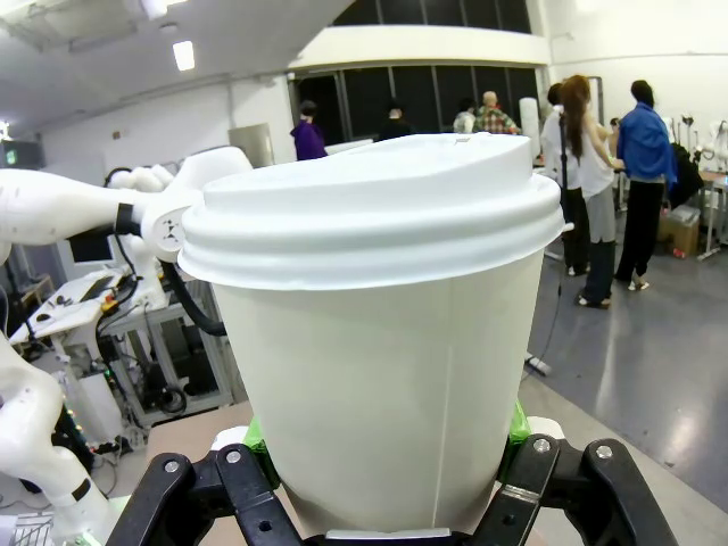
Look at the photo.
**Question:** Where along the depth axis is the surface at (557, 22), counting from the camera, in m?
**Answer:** 5.87 m.

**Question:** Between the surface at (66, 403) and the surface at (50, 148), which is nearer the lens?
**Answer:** The surface at (66, 403).

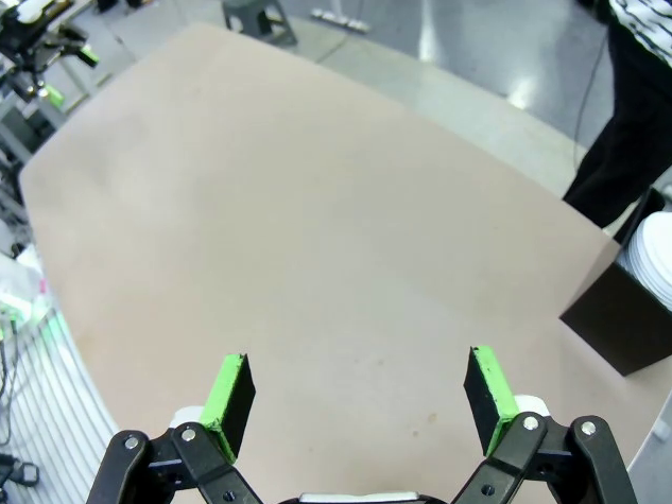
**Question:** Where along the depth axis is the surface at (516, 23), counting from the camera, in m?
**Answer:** 1.95 m.

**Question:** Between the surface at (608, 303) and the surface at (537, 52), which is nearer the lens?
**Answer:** The surface at (608, 303).

